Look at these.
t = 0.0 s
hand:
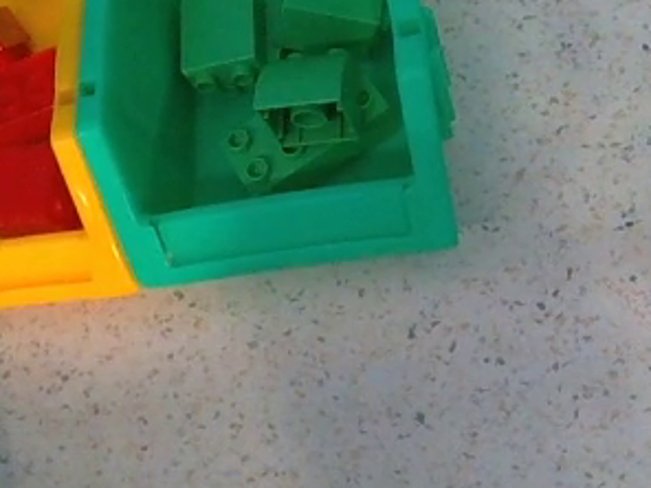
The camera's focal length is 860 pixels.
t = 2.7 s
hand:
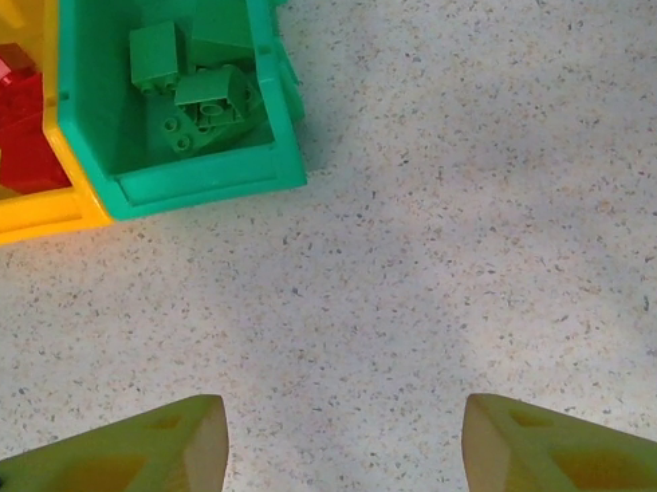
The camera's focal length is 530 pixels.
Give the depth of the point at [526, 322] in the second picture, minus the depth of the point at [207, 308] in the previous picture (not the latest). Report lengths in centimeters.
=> -6.2 cm
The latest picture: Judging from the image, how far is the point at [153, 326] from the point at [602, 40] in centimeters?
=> 32.5 cm
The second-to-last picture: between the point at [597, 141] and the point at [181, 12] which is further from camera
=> the point at [181, 12]
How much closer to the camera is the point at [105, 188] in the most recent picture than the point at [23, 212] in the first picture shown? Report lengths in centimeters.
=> 5.1 cm
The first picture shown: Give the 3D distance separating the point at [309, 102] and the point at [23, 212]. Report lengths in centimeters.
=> 12.9 cm
